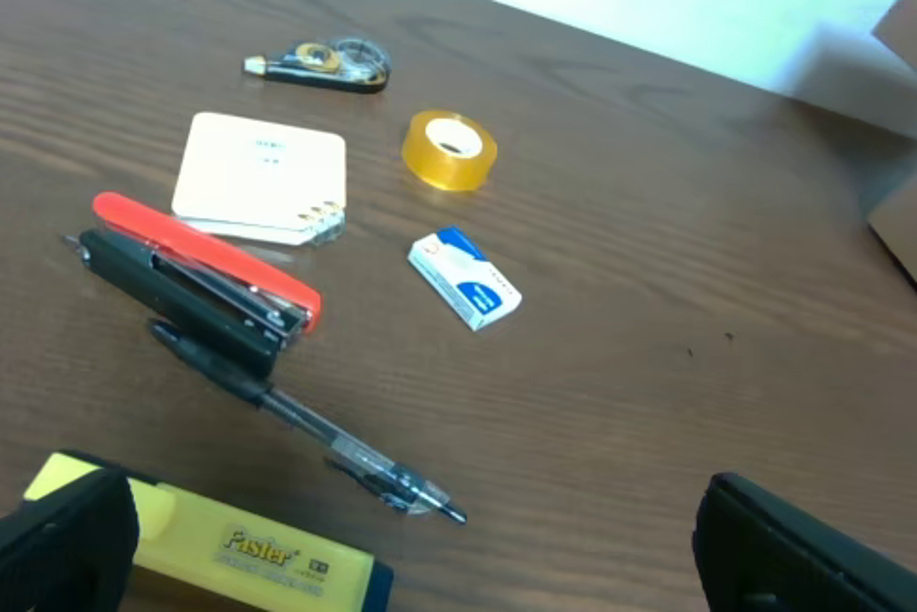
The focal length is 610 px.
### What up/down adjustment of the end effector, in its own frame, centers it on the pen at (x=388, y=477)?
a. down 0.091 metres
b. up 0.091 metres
a

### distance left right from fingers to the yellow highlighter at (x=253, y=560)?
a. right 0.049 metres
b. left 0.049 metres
b

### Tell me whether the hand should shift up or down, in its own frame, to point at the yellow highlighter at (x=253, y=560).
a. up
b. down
b

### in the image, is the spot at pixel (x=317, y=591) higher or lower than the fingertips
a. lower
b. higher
a

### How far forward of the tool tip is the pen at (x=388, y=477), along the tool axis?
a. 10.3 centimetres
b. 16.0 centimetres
a

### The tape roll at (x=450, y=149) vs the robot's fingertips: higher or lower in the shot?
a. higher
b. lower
a

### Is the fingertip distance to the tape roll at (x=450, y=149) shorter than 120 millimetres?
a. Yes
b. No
b

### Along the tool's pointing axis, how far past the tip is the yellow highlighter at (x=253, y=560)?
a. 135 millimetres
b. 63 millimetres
b

